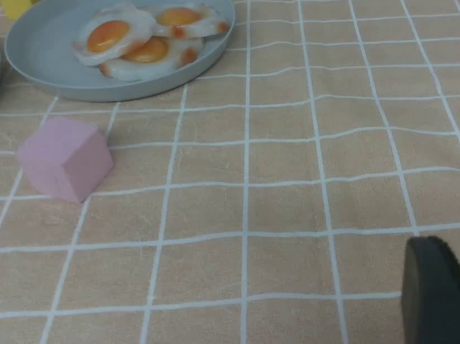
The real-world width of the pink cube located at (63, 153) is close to 2.1 inches.
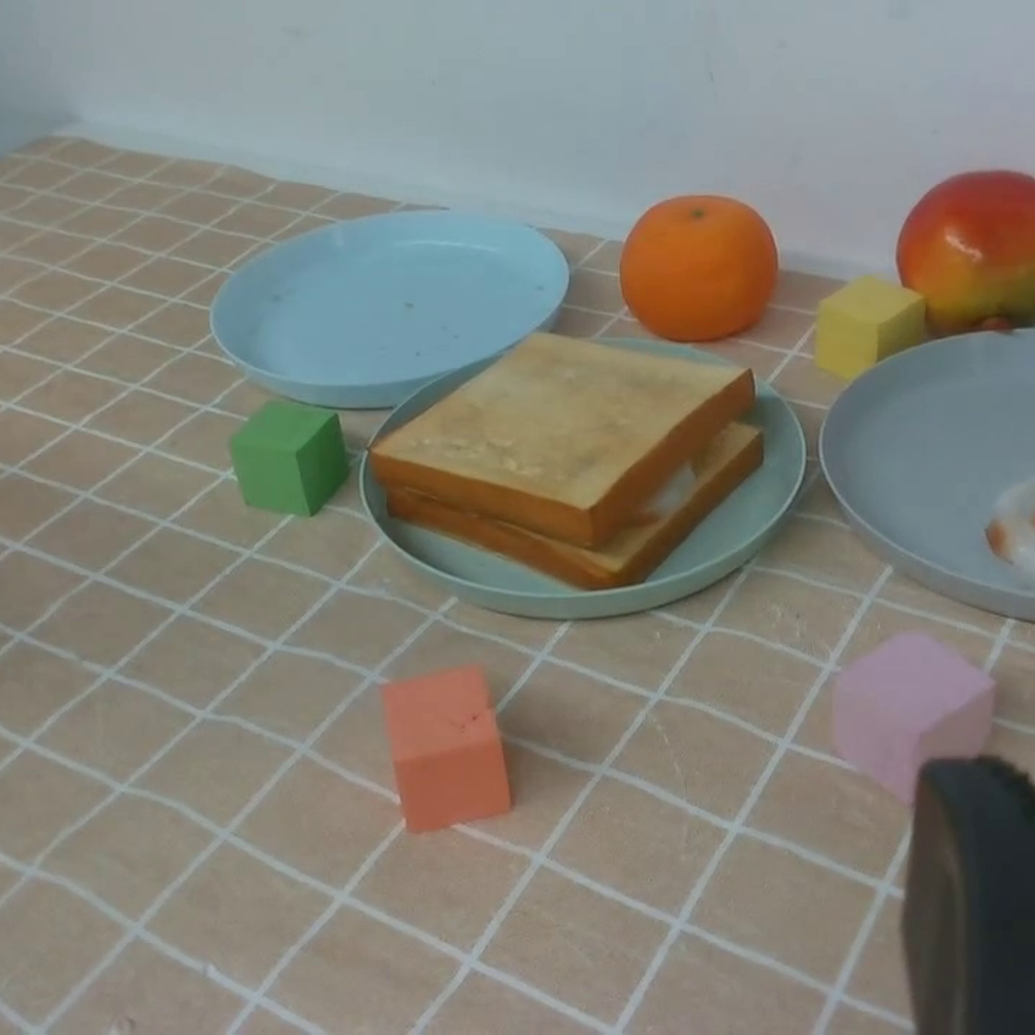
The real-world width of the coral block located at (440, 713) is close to 1.3 inches.
